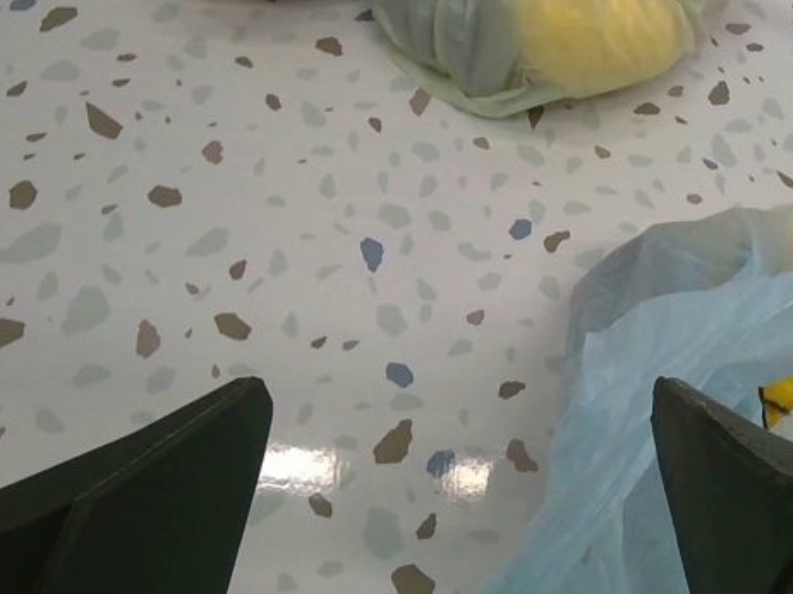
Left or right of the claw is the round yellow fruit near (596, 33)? Right.
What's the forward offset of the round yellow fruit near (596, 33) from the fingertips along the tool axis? 26.5 centimeters.
